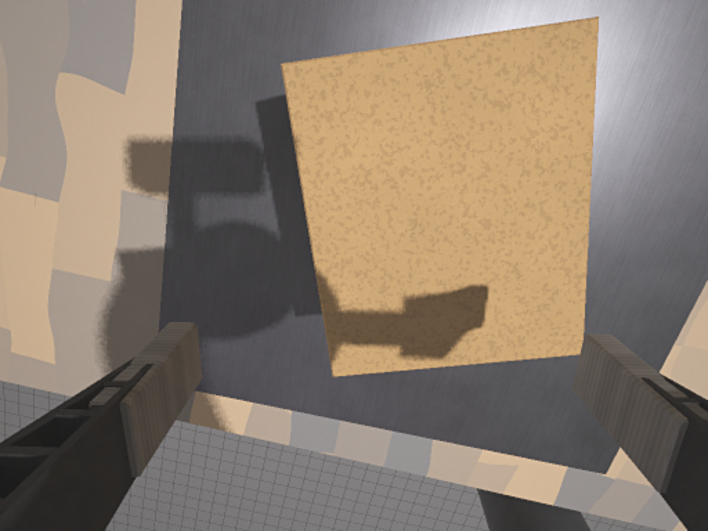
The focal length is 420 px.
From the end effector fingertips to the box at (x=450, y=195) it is 0.07 meters.
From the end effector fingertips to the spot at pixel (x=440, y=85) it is 0.09 meters.
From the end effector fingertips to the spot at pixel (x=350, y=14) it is 0.19 meters.
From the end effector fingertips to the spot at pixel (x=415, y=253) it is 0.06 meters.
